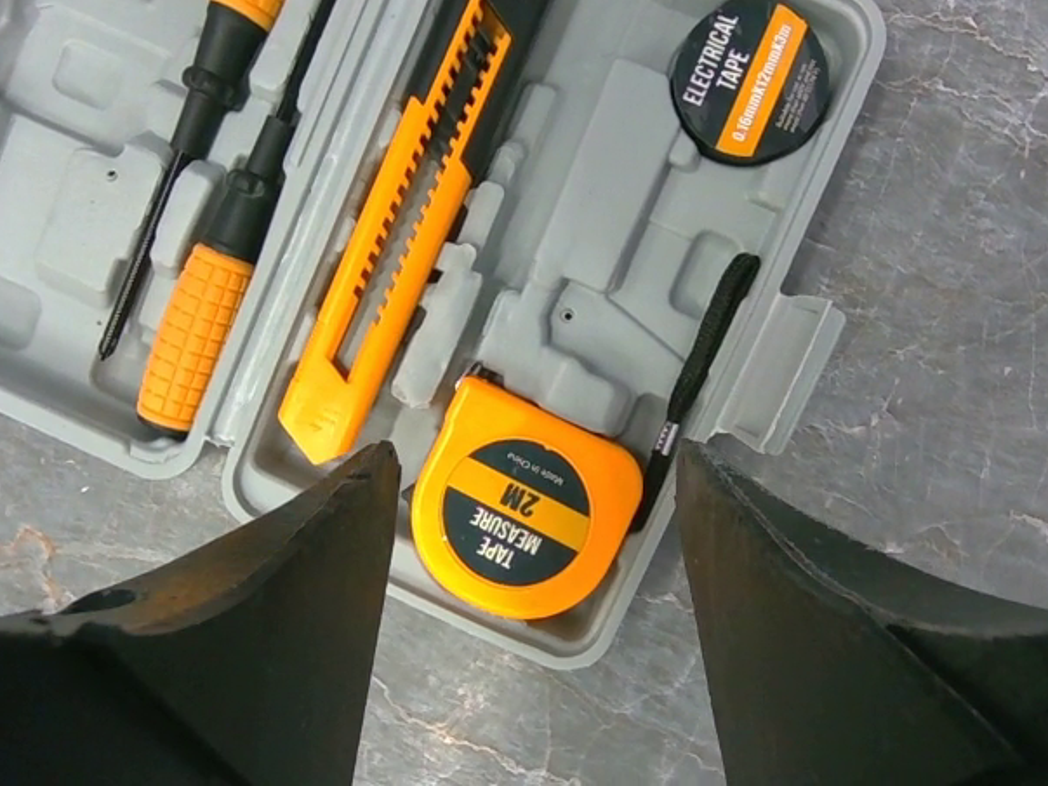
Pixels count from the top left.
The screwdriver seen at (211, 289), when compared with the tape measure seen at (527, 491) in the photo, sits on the left.
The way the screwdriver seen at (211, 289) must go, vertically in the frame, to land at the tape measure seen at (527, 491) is down.
